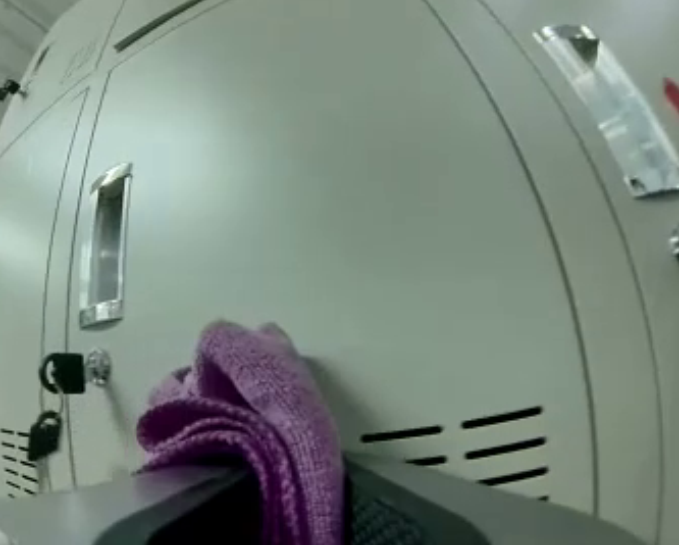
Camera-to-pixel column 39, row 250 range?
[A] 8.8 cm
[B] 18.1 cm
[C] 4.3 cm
B
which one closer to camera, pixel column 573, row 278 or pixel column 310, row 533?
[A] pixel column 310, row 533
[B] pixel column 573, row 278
A
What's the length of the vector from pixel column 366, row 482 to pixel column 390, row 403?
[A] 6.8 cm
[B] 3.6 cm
B
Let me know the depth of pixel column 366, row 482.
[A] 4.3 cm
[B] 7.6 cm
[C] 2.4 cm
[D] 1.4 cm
B
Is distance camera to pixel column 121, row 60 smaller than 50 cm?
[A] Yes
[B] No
A
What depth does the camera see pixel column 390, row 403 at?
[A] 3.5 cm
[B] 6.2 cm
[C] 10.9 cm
C
